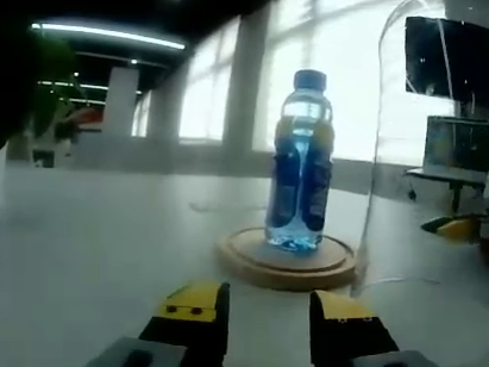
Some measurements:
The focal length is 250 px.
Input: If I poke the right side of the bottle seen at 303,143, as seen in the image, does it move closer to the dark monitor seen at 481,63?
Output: no
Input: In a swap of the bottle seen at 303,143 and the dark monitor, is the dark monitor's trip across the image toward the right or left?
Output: left
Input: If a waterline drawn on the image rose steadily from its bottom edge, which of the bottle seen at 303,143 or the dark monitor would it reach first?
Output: the bottle
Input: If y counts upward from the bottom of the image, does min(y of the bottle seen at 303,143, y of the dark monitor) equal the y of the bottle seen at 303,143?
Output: yes
